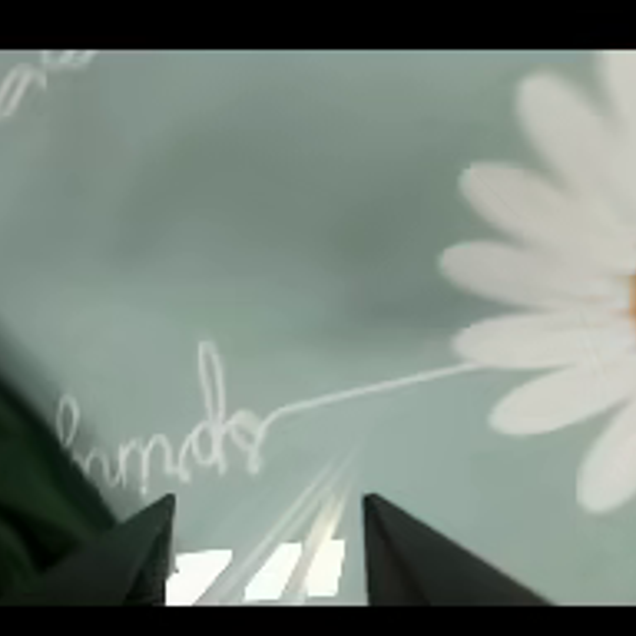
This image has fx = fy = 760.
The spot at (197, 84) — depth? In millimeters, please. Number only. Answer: 212
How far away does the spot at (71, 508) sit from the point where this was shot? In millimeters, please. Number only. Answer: 283
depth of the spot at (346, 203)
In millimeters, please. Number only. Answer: 206
